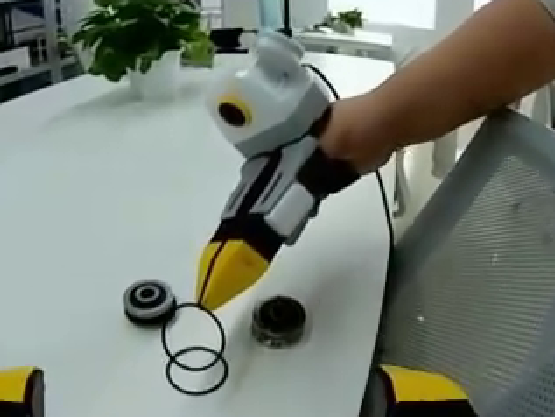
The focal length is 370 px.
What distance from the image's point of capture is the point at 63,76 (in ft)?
7.923

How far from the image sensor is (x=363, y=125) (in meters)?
0.277

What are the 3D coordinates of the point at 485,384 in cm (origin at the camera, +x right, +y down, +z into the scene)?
(14.5, 11.6, 20.2)

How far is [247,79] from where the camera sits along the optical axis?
0.242 metres

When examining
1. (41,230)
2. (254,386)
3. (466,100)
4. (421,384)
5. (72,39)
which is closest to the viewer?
(421,384)

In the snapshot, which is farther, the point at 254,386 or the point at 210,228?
the point at 210,228

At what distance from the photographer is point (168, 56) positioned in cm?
85.8

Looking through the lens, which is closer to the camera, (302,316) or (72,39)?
(302,316)

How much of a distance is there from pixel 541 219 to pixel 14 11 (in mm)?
3285

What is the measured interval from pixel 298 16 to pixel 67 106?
205.28 inches

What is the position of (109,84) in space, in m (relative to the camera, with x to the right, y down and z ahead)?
(-0.547, -0.413, 1.091)

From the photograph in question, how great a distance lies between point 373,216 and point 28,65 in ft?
8.963

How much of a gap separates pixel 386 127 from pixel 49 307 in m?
0.325

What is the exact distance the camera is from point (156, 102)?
2.864 feet

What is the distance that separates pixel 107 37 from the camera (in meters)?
0.763

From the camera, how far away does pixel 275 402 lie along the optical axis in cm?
22.9

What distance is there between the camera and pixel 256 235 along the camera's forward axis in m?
0.235
